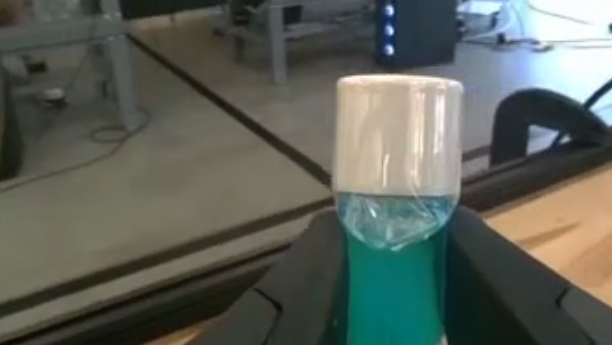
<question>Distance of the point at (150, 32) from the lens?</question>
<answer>Around 471cm.</answer>
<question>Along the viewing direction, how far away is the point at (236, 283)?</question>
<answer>I'd estimate 33cm.</answer>
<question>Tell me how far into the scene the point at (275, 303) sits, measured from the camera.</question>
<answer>About 7cm from the camera.</answer>
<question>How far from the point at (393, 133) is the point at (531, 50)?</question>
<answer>Just about 393cm.</answer>
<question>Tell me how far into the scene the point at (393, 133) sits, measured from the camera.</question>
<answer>Somewhere near 9cm.</answer>
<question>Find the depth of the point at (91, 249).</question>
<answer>Somewhere near 199cm.</answer>
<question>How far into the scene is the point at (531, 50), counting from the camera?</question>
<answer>Roughly 368cm.</answer>
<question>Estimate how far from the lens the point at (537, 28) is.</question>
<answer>Roughly 397cm.</answer>
